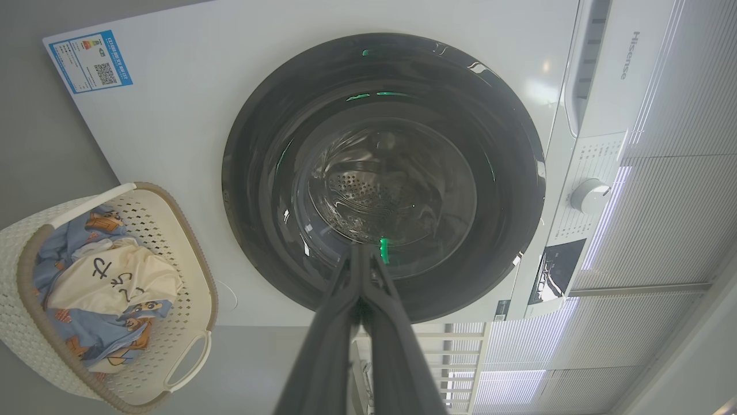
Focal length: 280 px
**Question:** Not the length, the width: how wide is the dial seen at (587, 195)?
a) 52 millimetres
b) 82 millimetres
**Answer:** a

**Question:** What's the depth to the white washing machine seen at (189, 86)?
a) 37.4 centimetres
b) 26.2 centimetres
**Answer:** a

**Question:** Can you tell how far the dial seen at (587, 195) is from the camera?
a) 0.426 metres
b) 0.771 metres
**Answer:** a

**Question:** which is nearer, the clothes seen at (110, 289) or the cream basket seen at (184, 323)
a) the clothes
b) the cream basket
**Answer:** a

